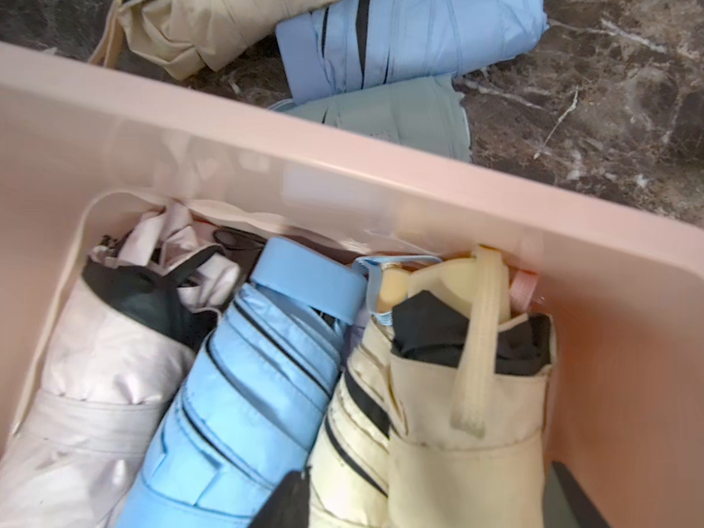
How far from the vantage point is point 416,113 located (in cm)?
21.8

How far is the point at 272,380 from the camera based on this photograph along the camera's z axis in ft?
0.562

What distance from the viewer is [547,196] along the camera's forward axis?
102 millimetres

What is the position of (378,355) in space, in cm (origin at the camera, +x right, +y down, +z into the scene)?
(1.1, 3.2, 15.0)

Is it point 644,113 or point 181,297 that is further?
point 644,113

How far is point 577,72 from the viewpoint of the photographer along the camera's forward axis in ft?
0.826

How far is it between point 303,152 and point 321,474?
0.108 m

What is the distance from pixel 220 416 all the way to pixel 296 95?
172 millimetres

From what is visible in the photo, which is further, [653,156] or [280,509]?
[653,156]

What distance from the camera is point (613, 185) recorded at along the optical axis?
24.1 centimetres

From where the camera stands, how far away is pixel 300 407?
17.1 centimetres

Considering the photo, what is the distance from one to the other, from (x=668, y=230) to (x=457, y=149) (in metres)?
0.132

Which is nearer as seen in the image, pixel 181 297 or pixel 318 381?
pixel 318 381

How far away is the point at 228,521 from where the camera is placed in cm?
16.2

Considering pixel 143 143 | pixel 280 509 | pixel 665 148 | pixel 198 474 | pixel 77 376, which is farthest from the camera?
pixel 665 148

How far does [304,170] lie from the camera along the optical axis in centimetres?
11.8

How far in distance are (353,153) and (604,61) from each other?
0.786 ft

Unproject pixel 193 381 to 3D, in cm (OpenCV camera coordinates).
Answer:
(-6.4, 4.5, 17.6)

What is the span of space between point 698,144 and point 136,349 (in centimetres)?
34.1

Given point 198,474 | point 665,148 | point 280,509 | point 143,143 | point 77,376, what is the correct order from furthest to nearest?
point 665,148
point 77,376
point 198,474
point 143,143
point 280,509

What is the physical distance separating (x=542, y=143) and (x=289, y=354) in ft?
0.656

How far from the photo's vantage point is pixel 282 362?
17.4cm

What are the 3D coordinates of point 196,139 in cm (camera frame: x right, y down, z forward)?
(-4.3, -3.3, 12.1)
